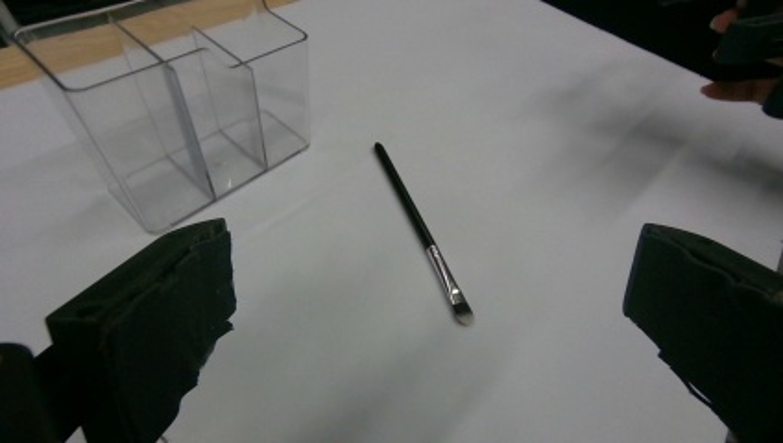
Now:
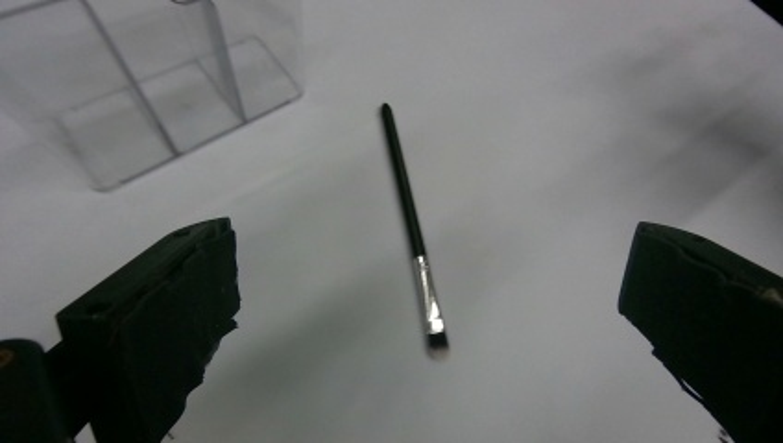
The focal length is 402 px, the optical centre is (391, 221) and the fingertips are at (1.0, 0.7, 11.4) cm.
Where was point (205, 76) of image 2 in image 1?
[230, 141]
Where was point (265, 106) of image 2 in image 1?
[280, 157]
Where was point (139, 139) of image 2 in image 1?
[183, 191]
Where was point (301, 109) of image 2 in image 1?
[310, 156]
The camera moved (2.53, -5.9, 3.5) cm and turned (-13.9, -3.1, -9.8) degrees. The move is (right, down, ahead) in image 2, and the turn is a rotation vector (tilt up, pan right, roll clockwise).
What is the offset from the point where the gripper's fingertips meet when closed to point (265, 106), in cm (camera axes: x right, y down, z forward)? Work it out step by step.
Same point in image 1: (280, 157)
Lens distortion: small
With the camera's turn undone = (280, 157) rotated by (13.9, 3.1, 9.8) degrees = (317, 35)
Shift in y = 35 - 106 = -71 px
Pixels from centre = 35 - 221 = -186 px
Depth = (focal length × move down - pixels from centre × move ahead) / shift = (402 × (-5.9) - (-186) × 3.5) / (-71) = (-2371.8 - (-651)) / (-71) = -1720.8 / (-71) = 24.2 cm
Right of the camera = (x - centre x) × depth / focal length = (265 - 391) × 24.2 / 402 = -7.6 cm
Down from the camera = (y - centre y) × depth / focal length = (106 - 221) × 24.2 / 402 = -6.9 cm
From the fingertips = (right, down, depth) - fingertips = (-7.6, -6.9, 24.2) - (1.0, 0.7, 11.4) = (-8.6, -7.6, 12.8) cm
Would the fingertips close on that exact spot? no
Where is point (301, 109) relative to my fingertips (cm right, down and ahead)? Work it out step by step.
Same point in image 1: (310, 156)
Lens distortion: small
With the camera's turn undone = (310, 156) rotated by (13.9, 3.1, 9.8) degrees = (349, 39)
Shift in y = 39 - 109 = -70 px
Pixels from centre = 39 - 221 = -182 px
Depth = (focal length × move down - pixels from centre × move ahead) / shift = (402 × (-5.9) - (-182) × 3.5) / (-70) = (-2371.8 - (-637)) / (-70) = -1734.8 / (-70) = 24.8 cm
Right of the camera = (x - centre x) × depth / focal length = (301 - 391) × 24.8 / 402 = -5.6 cm
Down from the camera = (y - centre y) × depth / focal length = (109 - 221) × 24.8 / 402 = -6.9 cm
From the fingertips = (right, down, depth) - fingertips = (-5.6, -6.9, 24.8) - (1.0, 0.7, 11.4) = (-6.6, -7.6, 13.4) cm
Would the fingertips close on that exact spot? no
